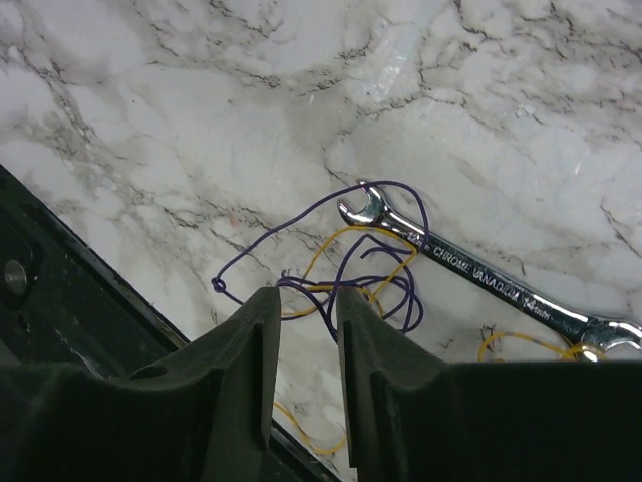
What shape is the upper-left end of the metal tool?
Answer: It is an open, U-shaped jaw.
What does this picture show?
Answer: A dark two-fingered gripper is held over a marbled surface where a shiny metal wrench lies with tangled purple and yellow cords, next to a dark object at the left.
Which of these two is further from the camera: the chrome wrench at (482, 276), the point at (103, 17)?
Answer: point at (103, 17)
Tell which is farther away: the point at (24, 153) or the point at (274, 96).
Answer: point at (24, 153)
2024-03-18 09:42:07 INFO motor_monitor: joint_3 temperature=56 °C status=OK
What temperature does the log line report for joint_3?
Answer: The log line reports 56 °C for joint_3.
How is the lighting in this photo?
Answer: Rather dim, with the gripper in deep shadow.
